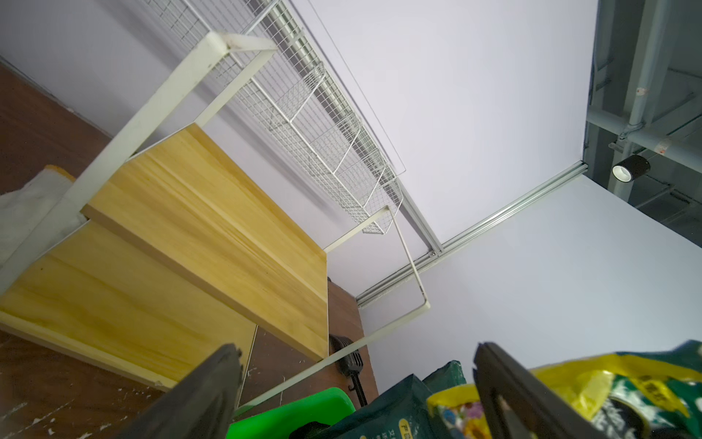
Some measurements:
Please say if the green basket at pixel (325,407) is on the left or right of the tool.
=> Left.
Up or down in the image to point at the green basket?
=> Down.
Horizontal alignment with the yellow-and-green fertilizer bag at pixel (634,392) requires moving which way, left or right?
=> Right.
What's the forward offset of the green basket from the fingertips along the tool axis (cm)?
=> 18.7cm.
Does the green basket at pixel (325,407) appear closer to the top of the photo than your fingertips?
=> No.
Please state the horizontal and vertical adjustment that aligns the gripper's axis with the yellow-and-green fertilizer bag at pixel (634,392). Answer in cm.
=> Right: 15.5cm, down: 5.4cm.
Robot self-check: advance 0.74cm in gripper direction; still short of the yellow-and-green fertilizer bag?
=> Yes.
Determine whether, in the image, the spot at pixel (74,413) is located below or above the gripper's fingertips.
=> Below.
